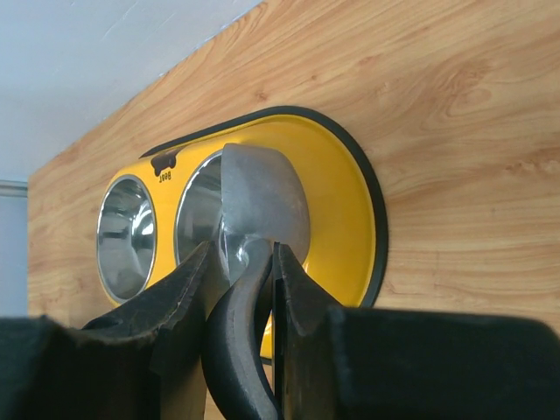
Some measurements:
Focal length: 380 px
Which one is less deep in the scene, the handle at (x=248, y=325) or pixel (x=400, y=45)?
The handle at (x=248, y=325)

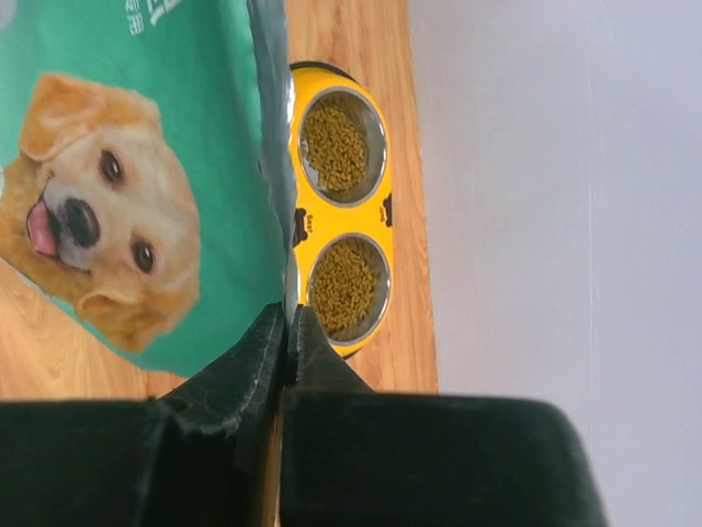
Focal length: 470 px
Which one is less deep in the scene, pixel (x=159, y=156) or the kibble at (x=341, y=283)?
Pixel (x=159, y=156)

